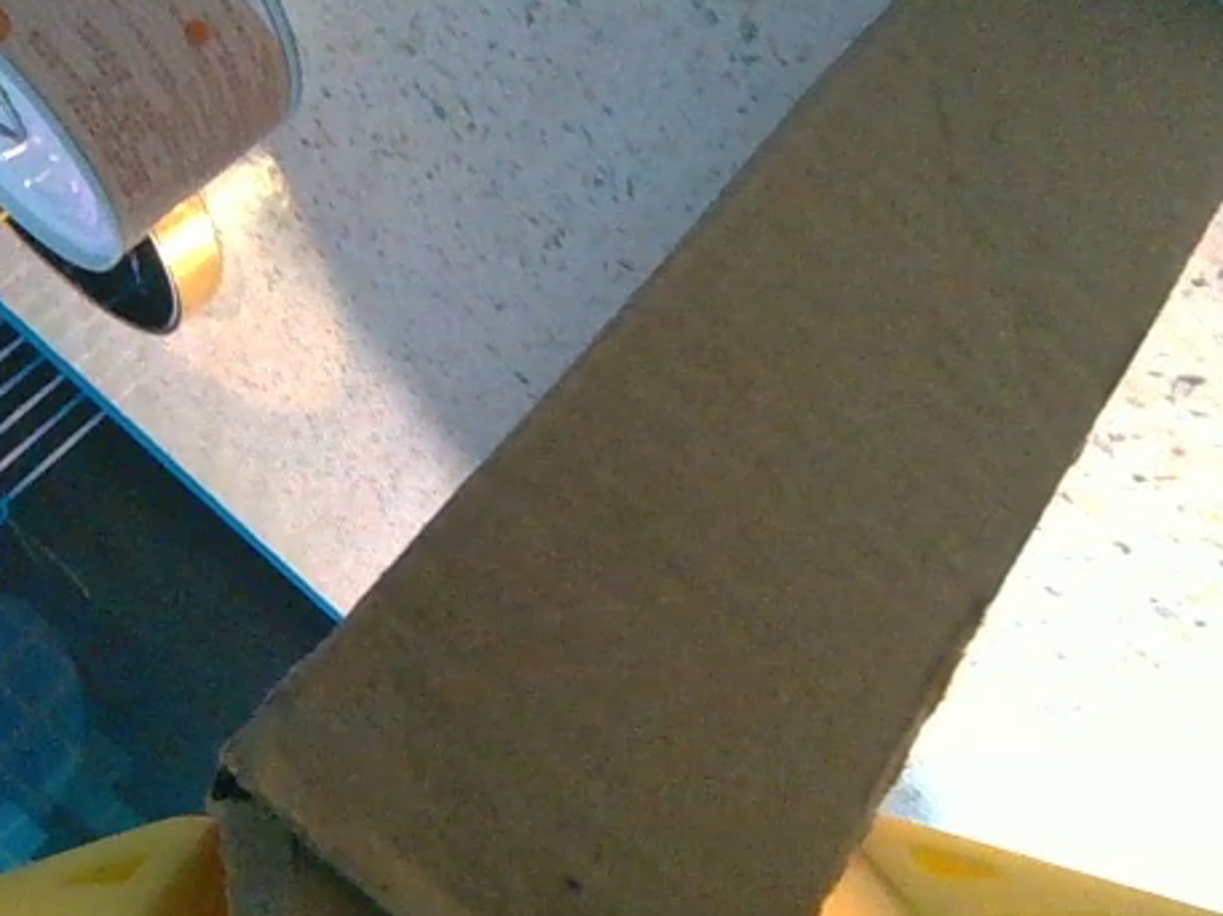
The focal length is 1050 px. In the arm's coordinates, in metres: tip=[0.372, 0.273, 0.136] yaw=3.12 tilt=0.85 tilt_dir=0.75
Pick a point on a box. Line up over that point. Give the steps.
Box: at (774, 523)
Spot straight below the gripper: (1090, 124)
Gap right in the image ≈ 0.002 m
Gap up in the image ≈ 0.026 m (measured in the arm's xy plane; from this camera angle, the point appears below the landing spot)
Image right, in the arm's axes = (cos(yaw), sin(yaw)) = (cos(3.12), sin(3.12)) = (-1.000, 0.022)
Image up, in the arm's axes = (-sin(yaw), cos(yaw)) = (-0.022, -1.000)
Move = gap right × image right + gap up × image up = 0.002 × (-1.000, 0.022) + 0.026 × (-0.022, -1.000) = (-0.003, -0.026) m
Goal = tip + move = (0.372, 0.273) + (-0.003, -0.026) = (0.369, 0.247) m
Distance to move = √((-0.003)² + (-0.026)²) = 0.026 m
Lined up already (within 0.02 m)? 0.026 ≥ 0.02, so no
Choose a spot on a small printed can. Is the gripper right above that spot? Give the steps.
Small printed can: at (92, 52)
Spot straight below the gripper: (1090, 124)
Gap right in the image ≈ -0.177 m
Gap up in the image ≈ -0.038 m (measured in the arm's xy plane; from this camera angle, the point appears above the landing spot)
Image right, in the arm's axes = (cos(yaw), sin(yaw)) = (cos(3.12), sin(3.12)) = (-1.000, 0.022)
Image up, in the arm's axes = (-sin(yaw), cos(yaw)) = (-0.022, -1.000)
Move = gap right × image right + gap up × image up = -0.177 × (-1.000, 0.022) + (-0.038) × (-0.022, -1.000) = (0.178, 0.034) m
Goal = tip + move = (0.372, 0.273) + (0.178, 0.034) = (0.550, 0.307) m
Distance to move = √(0.178² + 0.034²) = 0.181 m
Lined up (within 0.02 m)? 0.181 ≥ 0.02, so no
